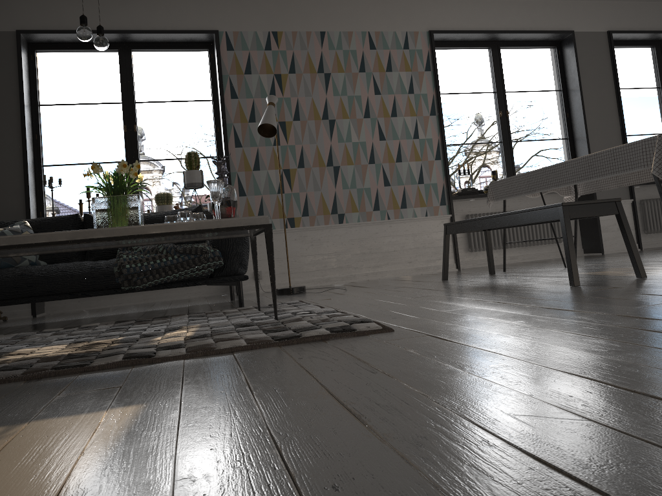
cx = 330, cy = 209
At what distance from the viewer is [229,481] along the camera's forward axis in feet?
2.58

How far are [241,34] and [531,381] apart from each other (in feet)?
17.2

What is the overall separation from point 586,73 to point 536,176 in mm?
3092

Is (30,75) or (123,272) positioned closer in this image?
(123,272)

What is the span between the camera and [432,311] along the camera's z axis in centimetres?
256

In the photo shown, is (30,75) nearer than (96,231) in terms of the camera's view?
No

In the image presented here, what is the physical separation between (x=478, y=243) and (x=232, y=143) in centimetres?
291

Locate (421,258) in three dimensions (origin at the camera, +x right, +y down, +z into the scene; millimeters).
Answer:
(949, 520, 5977)

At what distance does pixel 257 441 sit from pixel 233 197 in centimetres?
230

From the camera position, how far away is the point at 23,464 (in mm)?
948

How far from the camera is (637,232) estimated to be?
6615mm

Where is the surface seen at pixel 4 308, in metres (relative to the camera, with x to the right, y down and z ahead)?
(-2.86, 0.87, 5.02)

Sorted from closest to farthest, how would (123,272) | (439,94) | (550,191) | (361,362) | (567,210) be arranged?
(361,362), (567,210), (123,272), (550,191), (439,94)

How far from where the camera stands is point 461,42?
658cm

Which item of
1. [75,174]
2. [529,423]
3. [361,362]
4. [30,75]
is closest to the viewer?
[529,423]

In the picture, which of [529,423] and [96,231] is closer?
[529,423]

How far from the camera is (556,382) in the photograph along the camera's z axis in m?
1.13

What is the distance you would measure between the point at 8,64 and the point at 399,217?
399 centimetres

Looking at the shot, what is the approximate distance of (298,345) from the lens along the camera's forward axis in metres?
1.94

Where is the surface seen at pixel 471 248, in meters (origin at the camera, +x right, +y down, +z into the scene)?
(1.56, 0.44, 6.34)

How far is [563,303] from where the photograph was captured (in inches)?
94.0

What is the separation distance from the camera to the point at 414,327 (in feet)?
6.87

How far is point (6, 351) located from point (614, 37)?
23.5 ft
